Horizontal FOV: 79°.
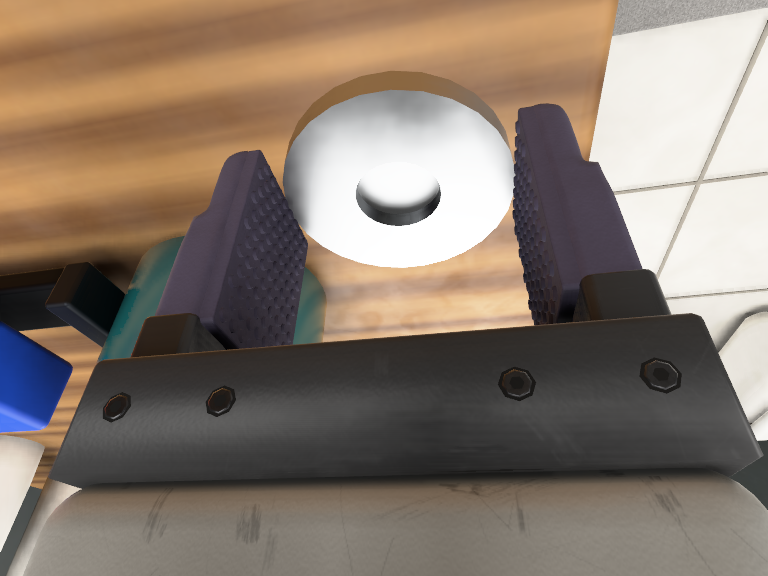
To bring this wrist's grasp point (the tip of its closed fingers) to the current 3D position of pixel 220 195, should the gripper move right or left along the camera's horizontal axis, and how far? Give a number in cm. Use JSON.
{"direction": "left", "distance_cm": 4.2}

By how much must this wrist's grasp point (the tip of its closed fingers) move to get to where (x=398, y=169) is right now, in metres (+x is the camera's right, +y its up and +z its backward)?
(0.001, 0.005, 0.000)

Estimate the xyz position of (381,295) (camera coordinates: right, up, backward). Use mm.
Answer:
(-2, -6, -356)

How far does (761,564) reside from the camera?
46mm

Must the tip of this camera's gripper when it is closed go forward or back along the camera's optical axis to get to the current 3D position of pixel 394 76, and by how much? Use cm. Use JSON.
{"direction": "back", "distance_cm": 2.1}

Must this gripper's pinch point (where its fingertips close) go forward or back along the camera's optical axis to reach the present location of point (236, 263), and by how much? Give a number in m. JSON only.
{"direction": "back", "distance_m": 0.028}

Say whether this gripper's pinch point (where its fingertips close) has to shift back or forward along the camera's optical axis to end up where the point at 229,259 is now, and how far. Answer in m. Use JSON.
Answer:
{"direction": "back", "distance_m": 0.031}

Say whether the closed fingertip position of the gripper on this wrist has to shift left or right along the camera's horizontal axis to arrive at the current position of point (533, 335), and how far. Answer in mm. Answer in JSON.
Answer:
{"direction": "right", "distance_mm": 18}

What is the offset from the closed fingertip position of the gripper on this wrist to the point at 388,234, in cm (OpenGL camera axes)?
(-0.2, -1.2, -1.4)

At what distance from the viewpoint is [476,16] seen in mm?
192

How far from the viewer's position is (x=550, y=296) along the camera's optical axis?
0.293ft

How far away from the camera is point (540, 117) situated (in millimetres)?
103

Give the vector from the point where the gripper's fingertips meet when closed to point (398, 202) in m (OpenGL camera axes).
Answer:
(0.001, -0.003, -0.010)

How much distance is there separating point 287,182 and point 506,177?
0.059 metres

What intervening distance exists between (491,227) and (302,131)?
0.202 ft

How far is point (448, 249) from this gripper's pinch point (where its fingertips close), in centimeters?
3.0

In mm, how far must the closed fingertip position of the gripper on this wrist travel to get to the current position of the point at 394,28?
107

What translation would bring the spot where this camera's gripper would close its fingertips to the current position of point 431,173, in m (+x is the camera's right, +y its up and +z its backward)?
(0.009, 0.002, 0.005)

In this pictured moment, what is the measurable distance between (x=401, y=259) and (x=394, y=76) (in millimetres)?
60

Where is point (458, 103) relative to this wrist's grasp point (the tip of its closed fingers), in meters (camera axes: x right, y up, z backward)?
(0.014, 0.014, 0.022)
